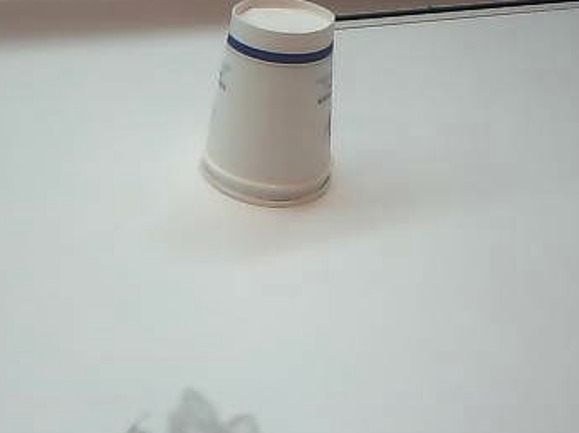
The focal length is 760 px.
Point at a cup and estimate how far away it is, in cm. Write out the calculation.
Position in the image: (267, 138)
Endpoints: (215, 99), (330, 103)
Size in the image = √((330 − 215)² + (103 − 99)²) = 115 px
True size ≈ 6.0 cm
Depth = focal length × true size ÷ size in the image = 760 × 6.0 ÷ 115 = 39.7 cm
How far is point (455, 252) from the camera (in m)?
0.389
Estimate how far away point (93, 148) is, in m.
0.449
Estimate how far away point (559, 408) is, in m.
0.305
